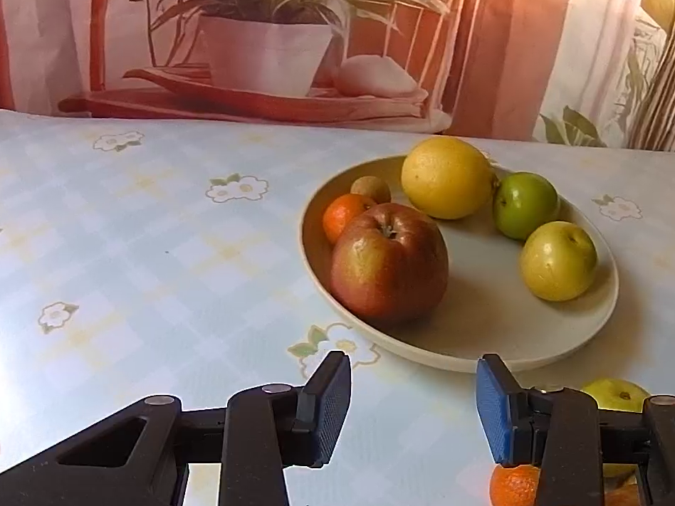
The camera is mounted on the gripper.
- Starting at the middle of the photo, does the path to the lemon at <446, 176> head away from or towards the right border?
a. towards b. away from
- a
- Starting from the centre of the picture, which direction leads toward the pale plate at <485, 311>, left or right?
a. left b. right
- b
